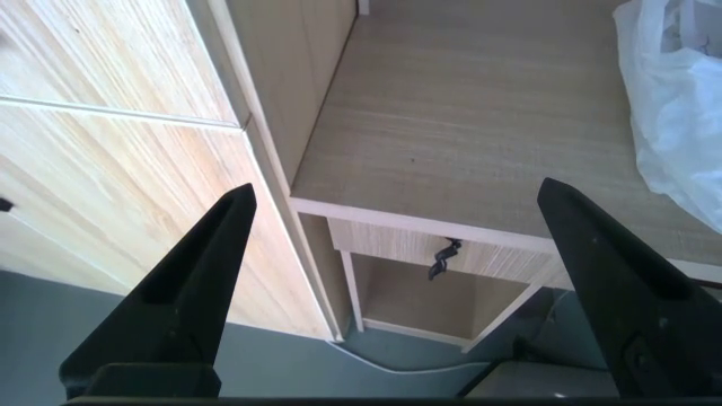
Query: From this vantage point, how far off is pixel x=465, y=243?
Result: 419 mm
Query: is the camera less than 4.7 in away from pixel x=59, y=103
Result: no
